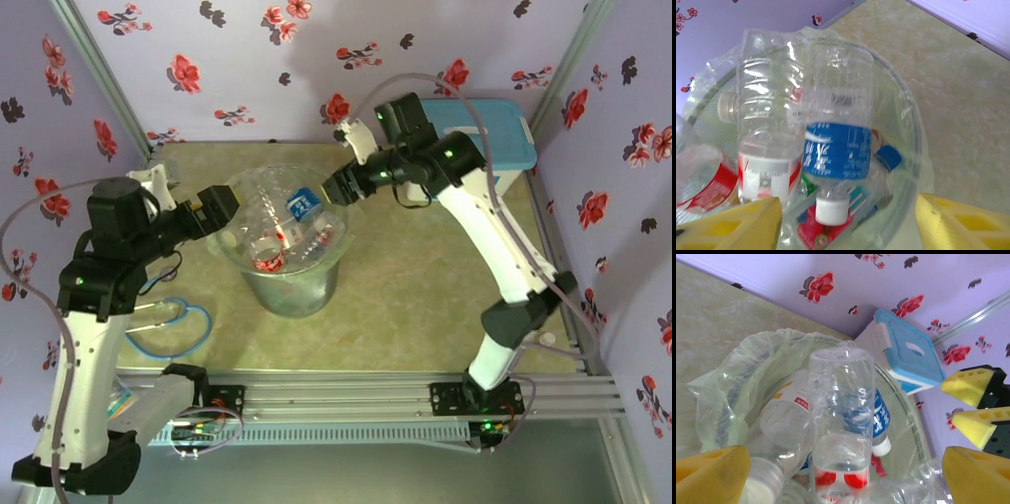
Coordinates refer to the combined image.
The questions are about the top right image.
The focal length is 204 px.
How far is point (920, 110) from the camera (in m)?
0.473
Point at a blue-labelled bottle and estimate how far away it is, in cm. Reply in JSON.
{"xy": [838, 151], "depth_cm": 16.8}
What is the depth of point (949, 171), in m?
0.407
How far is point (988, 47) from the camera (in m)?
0.499
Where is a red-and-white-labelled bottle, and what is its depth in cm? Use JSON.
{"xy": [766, 156], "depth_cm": 18.5}
